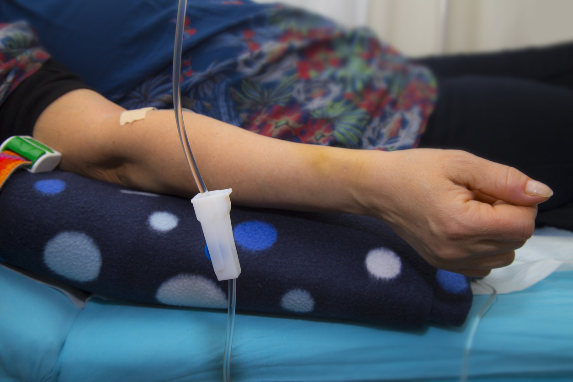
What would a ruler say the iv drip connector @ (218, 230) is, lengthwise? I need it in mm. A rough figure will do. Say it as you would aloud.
fifty-two millimetres
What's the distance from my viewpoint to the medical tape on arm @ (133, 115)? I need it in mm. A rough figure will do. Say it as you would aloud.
three hundred thirty-three millimetres
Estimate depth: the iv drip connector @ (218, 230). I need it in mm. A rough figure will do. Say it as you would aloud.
two hundred thirty-five millimetres
